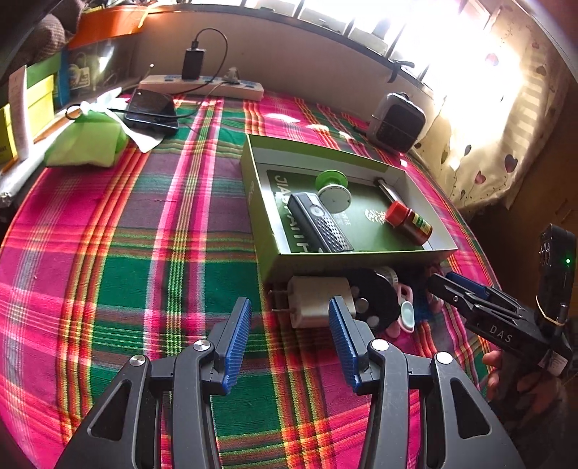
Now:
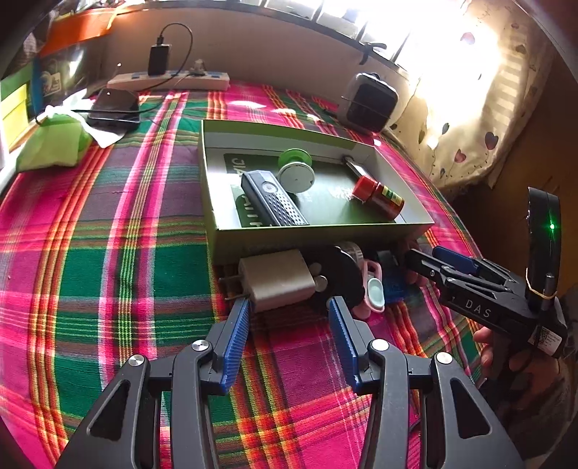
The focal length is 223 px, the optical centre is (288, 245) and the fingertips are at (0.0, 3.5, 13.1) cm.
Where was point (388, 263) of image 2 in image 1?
[416, 287]
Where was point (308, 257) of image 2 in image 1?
[351, 280]
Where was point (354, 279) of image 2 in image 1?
[390, 301]
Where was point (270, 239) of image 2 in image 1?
[321, 263]
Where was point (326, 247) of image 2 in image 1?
[367, 271]
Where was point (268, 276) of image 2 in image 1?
[319, 298]
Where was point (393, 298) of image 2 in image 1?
[419, 319]
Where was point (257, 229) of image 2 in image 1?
[311, 253]
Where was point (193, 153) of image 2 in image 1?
[236, 166]
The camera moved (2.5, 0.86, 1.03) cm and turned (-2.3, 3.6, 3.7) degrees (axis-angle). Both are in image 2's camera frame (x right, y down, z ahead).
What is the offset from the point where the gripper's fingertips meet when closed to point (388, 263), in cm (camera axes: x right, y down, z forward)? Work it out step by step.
Same point in image 1: (416, 287)
Lens distortion: too large to triangulate
Depth by eye ~ 18.4 cm
Right of the camera ~ 8.9 cm
Down from the camera ~ 1.7 cm
From the fingertips = (right, down, depth) - fingertips = (8.9, 1.7, 18.4) - (0.0, 3.5, 13.1) = (8.9, -1.8, 5.3) cm
Between the fingers? no
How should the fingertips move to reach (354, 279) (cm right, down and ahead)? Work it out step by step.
Same point in image 1: (390, 301)
Lens distortion: too large to triangulate
Depth by eye ~ 13.7 cm
Right of the camera ~ 4.2 cm
Down from the camera ~ 2.2 cm
From the fingertips = (right, down, depth) - fingertips = (4.2, 2.2, 13.7) - (0.0, 3.5, 13.1) = (4.2, -1.3, 0.6) cm
Between the fingers? maybe
